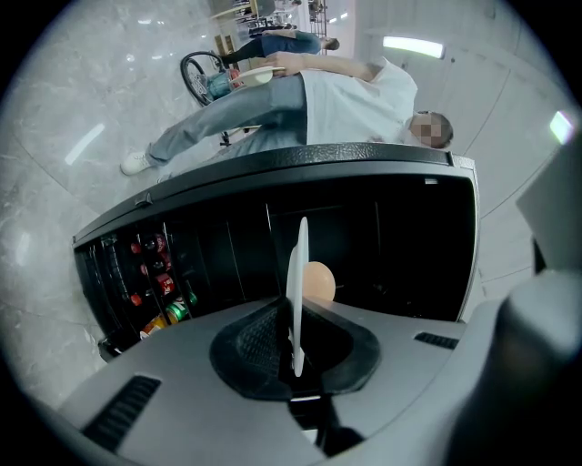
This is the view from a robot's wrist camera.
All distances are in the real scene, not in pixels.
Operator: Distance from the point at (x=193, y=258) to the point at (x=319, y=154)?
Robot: Approximately 0.487 meters
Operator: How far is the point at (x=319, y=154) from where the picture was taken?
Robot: Approximately 0.129 meters
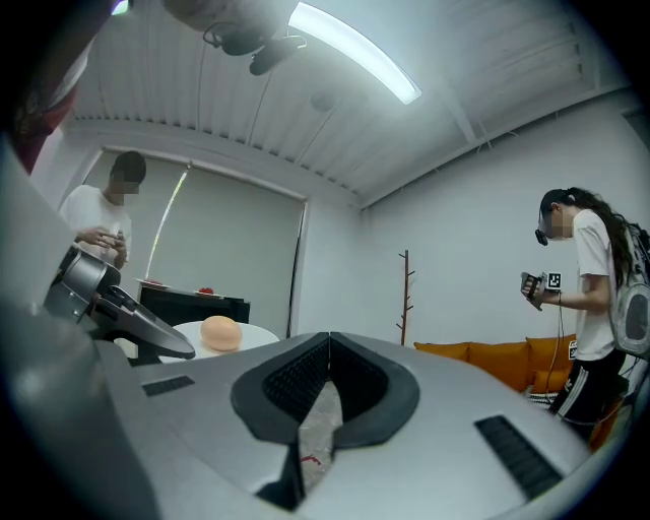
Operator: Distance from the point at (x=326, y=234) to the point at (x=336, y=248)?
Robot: Approximately 0.243 meters
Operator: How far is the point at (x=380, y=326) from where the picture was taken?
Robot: Approximately 1.793 meters
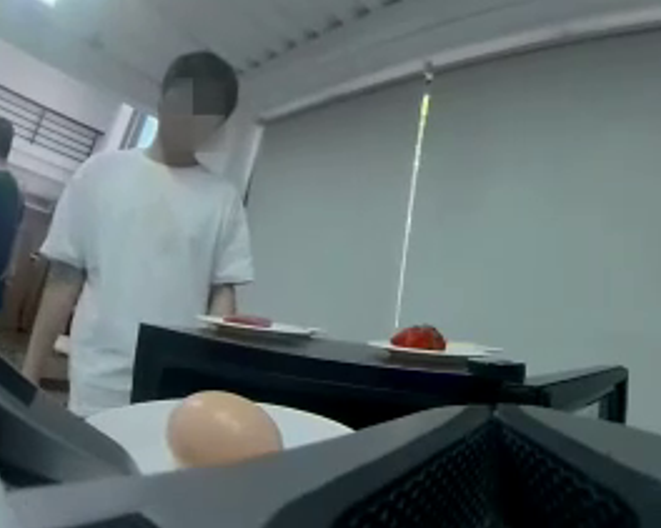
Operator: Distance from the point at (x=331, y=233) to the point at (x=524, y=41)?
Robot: Approximately 1.522 meters
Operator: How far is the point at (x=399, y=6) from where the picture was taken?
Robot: Approximately 1.925 meters
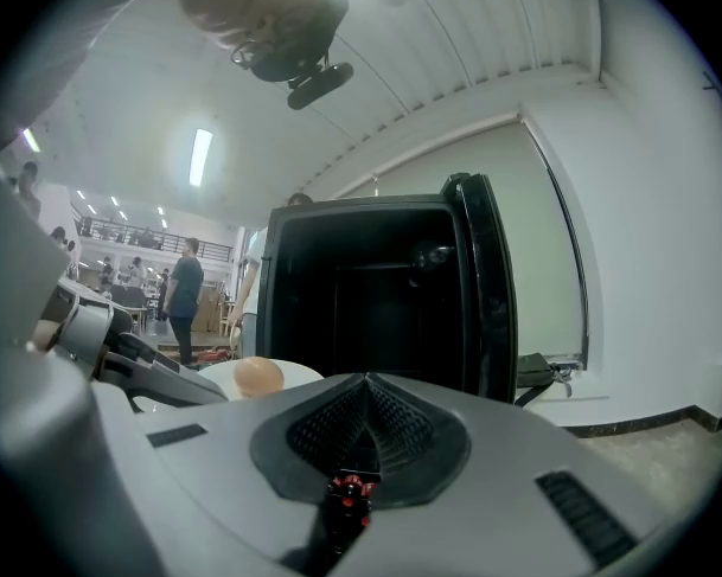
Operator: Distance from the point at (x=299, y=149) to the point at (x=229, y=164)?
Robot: Approximately 1.062 meters
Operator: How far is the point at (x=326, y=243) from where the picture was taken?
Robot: Approximately 0.391 meters
